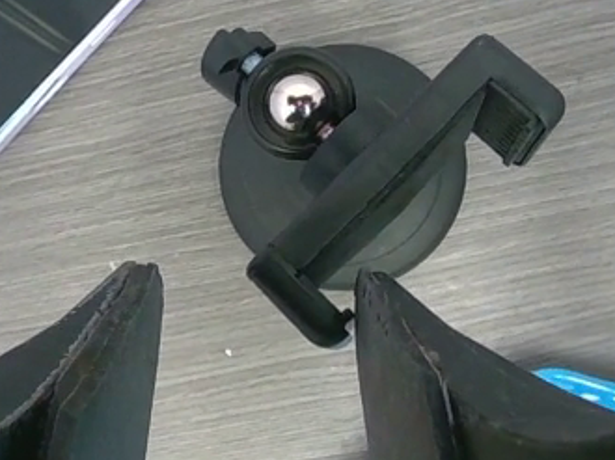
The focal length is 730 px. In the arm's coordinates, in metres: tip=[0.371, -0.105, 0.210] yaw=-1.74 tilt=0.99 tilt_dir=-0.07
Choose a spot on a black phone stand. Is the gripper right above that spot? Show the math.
Black phone stand: at (341, 146)
Going straight down, the gripper lands at: (256, 281)
Offset right in the image ~ 0.017 m
Offset up in the image ~ 0.029 m
Image right, in the arm's axes = (cos(yaw), sin(yaw)) = (cos(-1.74), sin(-1.74)) = (-0.168, -0.986)
Image up, in the arm's axes = (-sin(yaw), cos(yaw)) = (0.986, -0.168)
Move = offset right * image right + offset up * image up = 0.017 * (-0.168, -0.986) + 0.029 * (0.986, -0.168) = (0.026, -0.022) m
New position = tip + move = (0.371, -0.105) + (0.026, -0.022) = (0.397, -0.127) m
Length of the move = sqrt(0.026**2 + (-0.022)**2) = 0.034 m
Lined up (within 0.02 m)? 0.034 >= 0.02, so no
